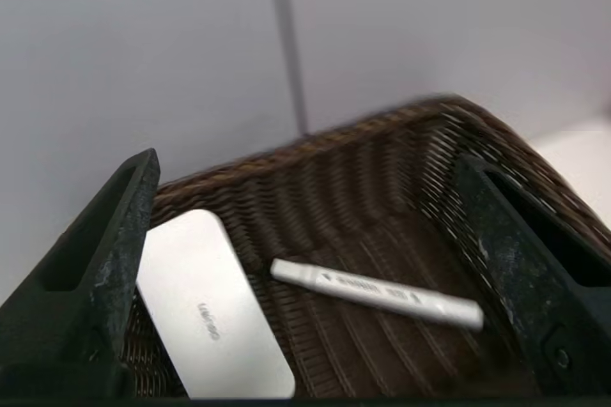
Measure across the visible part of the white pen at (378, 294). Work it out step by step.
Physical size ≈ 14.6 cm
Endpoints: (270, 271), (484, 317)
Size in the image = sqrt((484 - 270)^2 + (317 - 271)^2) = 219 px
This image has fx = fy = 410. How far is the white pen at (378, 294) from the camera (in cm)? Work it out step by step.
Depth = focal length * physical size / size in the image = 410 * 14.6 / 219 = 27.3 cm
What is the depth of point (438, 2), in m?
0.229
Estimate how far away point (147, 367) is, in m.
0.267
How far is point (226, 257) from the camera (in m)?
0.246
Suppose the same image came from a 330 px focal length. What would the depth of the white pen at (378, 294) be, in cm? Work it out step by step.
Depth = focal length * physical size / size in the image = 330 * 14.6 / 219 = 22.0 cm
